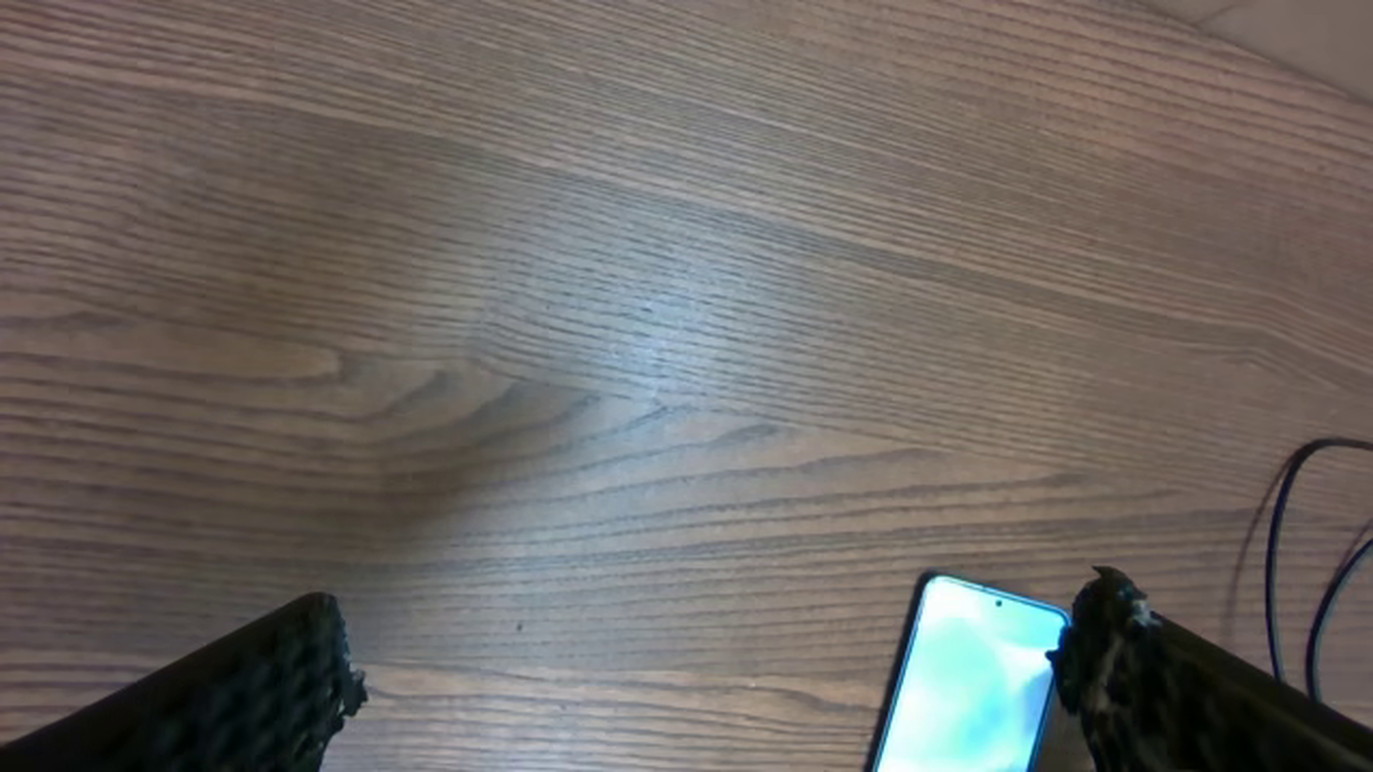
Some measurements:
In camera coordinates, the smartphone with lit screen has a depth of 35.5 centimeters.
